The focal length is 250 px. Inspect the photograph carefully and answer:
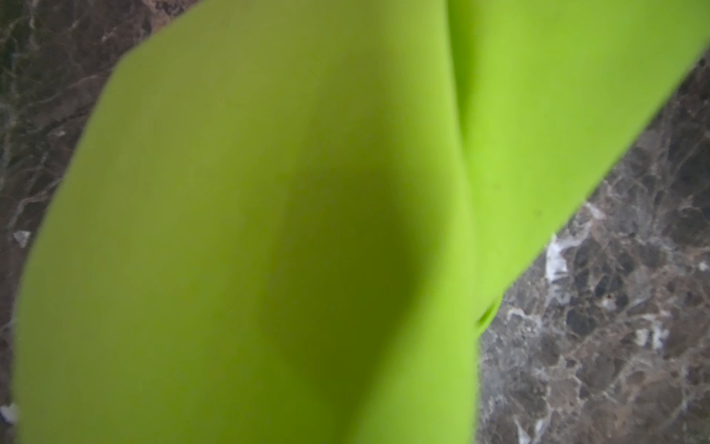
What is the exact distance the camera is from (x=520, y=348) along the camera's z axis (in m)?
0.103

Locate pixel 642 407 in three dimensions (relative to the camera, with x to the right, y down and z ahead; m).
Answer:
(0.126, 0.075, 0.107)

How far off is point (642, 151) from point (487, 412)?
115 mm

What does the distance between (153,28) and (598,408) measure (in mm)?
235

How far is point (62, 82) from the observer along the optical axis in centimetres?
9.6

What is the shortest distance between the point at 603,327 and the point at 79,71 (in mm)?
232

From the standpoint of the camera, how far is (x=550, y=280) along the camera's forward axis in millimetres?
101

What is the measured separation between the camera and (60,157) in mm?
101

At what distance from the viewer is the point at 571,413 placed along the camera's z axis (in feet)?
0.348

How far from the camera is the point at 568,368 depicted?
104 mm

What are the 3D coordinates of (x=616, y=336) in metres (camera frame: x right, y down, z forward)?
(0.112, 0.045, 0.104)

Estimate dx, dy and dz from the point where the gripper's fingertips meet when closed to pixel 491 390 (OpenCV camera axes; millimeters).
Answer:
(60, 16, 9)

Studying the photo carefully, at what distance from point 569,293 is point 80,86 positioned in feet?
0.691

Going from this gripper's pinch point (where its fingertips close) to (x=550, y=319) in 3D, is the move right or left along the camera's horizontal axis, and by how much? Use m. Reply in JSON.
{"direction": "right", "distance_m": 0.083}

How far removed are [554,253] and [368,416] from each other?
9.3 centimetres

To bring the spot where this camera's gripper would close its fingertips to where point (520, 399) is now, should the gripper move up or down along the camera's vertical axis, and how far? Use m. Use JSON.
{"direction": "down", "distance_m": 0.020}

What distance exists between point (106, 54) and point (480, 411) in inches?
8.01

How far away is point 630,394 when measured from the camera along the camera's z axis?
106mm

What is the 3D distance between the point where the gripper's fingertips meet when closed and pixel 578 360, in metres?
0.097

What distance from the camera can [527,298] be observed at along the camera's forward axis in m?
0.101

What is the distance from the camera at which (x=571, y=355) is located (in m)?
0.104

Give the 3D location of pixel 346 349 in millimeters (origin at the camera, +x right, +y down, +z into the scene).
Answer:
(-1, 30, 63)
